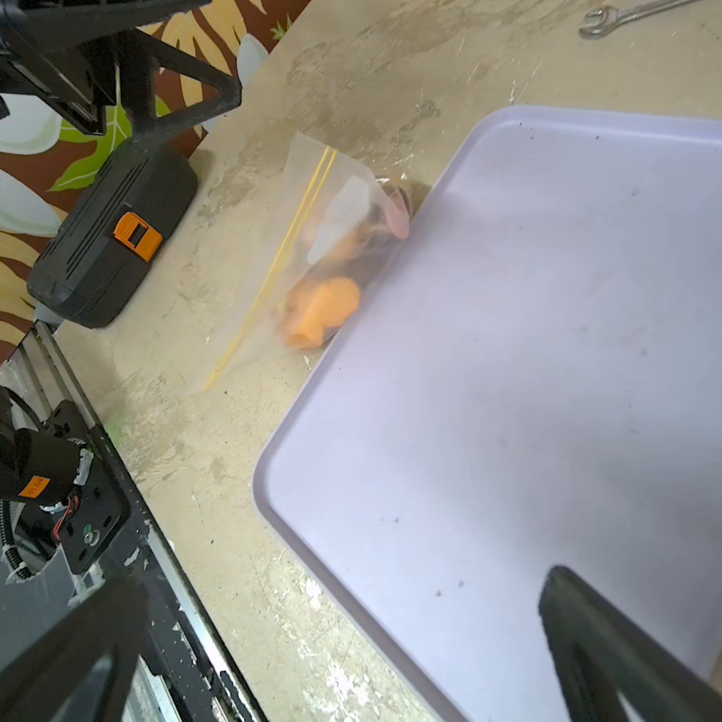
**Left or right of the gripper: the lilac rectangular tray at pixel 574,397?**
That's right.

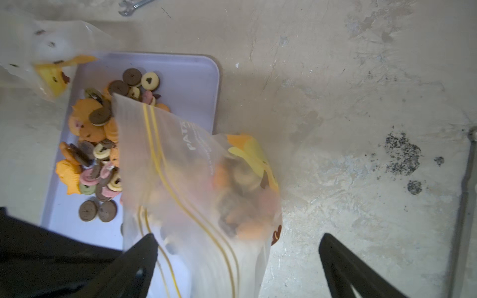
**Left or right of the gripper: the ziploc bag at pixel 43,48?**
That's left.

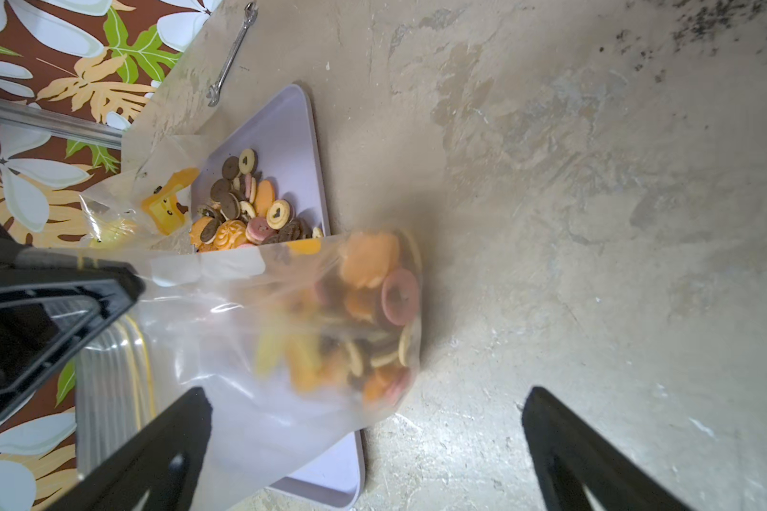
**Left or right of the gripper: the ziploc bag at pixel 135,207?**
That's left.

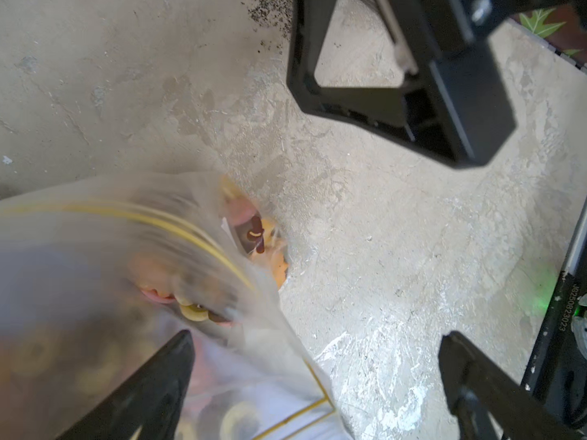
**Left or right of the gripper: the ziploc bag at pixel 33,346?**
That's left.

